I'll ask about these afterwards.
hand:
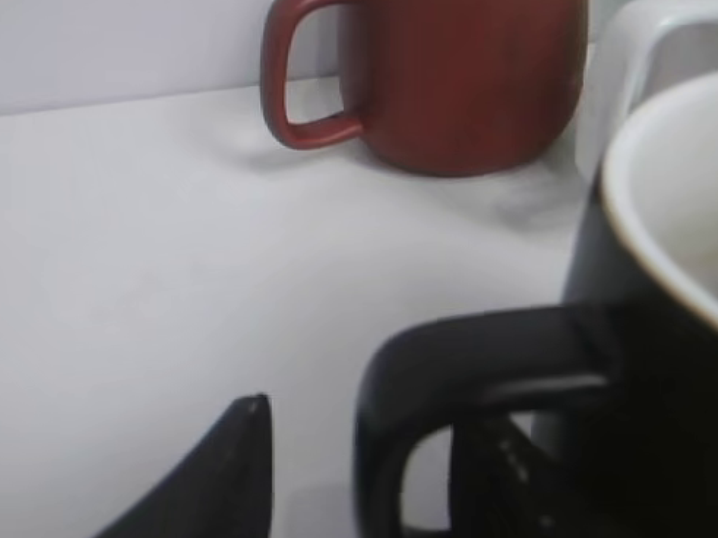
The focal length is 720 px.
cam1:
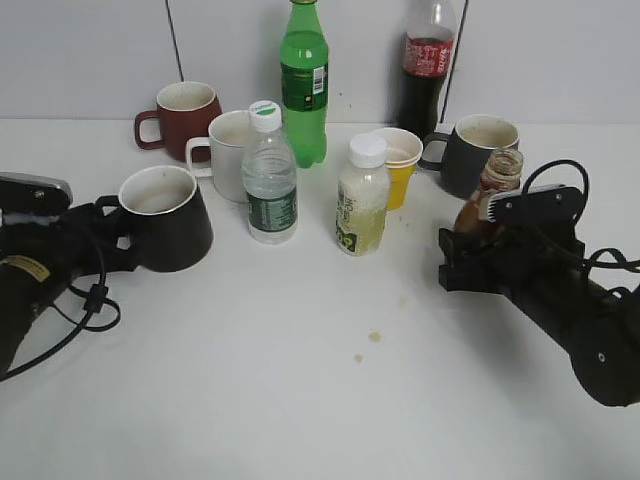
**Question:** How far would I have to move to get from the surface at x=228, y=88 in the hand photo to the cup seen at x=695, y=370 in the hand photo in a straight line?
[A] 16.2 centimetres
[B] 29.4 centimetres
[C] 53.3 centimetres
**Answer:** B

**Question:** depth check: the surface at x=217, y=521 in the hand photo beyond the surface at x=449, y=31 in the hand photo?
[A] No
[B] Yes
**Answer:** A

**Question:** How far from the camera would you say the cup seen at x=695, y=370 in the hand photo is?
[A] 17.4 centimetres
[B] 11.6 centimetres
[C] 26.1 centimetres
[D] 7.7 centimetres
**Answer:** D

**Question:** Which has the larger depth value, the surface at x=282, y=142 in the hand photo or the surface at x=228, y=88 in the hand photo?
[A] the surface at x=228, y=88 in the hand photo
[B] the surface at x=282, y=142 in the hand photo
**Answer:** A

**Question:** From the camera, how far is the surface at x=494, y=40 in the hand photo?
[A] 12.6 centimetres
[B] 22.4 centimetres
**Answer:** B

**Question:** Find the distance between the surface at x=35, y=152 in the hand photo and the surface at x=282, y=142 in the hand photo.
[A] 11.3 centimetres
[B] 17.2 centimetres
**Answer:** A

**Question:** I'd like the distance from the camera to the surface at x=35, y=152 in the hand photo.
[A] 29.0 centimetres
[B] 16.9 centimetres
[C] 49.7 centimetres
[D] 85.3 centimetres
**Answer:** A

